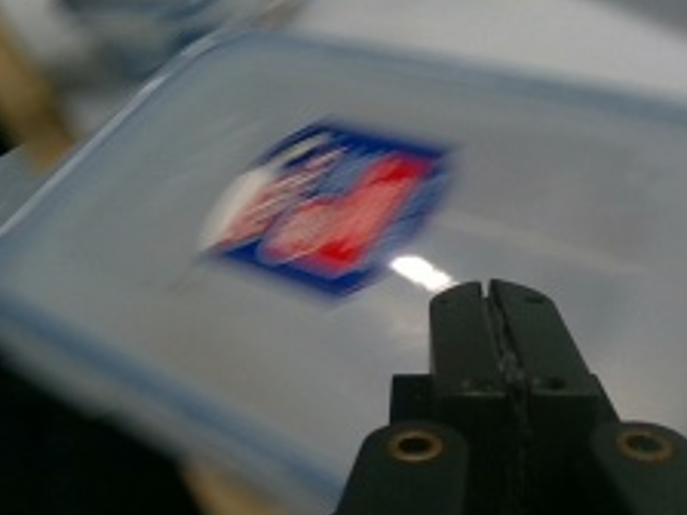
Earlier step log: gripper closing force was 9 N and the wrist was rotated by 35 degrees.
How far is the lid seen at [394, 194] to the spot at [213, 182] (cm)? 8.2cm
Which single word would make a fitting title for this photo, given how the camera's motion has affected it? Blur
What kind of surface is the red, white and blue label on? It is on a translucent, pale plastic surface with a bluish rim.
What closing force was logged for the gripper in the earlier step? 9 N
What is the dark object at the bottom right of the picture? A robot gripper
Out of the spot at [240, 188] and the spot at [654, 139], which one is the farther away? the spot at [240, 188]
